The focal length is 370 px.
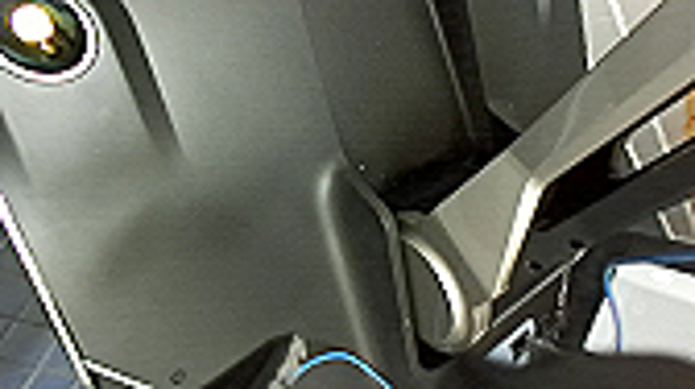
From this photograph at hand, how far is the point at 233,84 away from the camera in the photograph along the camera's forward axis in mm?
263

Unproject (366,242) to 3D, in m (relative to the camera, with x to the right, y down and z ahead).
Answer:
(0.019, 0.030, 0.301)

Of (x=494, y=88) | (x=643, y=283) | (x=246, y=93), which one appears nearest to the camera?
(x=246, y=93)

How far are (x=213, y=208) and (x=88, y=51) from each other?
4.58 inches

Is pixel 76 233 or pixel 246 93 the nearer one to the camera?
pixel 76 233

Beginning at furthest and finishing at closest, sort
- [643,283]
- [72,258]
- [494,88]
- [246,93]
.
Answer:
[643,283], [494,88], [246,93], [72,258]

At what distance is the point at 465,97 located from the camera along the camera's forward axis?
412 millimetres

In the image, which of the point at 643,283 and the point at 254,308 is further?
the point at 643,283

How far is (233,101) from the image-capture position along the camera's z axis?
264 millimetres

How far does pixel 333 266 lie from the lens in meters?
0.31

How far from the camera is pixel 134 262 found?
9.31 inches

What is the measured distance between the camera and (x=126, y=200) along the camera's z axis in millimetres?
232

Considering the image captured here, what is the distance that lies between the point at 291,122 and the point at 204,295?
14.3 cm

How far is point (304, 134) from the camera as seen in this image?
0.959 ft

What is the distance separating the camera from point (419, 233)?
0.953 ft

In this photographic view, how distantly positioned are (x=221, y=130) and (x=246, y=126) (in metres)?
0.02

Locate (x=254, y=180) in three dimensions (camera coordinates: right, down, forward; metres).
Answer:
(-0.065, -0.018, 0.274)

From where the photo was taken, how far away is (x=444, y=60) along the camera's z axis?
0.41 metres

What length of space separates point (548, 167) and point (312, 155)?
0.546 feet

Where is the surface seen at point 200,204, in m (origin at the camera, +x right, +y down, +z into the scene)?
(-0.098, 0.000, 0.255)

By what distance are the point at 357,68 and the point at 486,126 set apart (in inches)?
6.36

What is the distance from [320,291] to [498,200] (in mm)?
156

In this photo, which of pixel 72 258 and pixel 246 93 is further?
pixel 246 93
